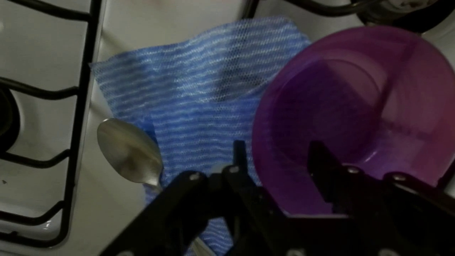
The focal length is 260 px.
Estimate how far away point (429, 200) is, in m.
0.102
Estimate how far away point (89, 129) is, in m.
0.222
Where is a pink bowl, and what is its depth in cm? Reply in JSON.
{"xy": [356, 89], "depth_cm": 17.0}
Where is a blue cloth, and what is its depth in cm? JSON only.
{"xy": [199, 81], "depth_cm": 19.7}
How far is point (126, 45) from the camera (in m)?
0.199
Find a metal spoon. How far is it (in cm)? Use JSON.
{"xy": [129, 151], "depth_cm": 21.2}
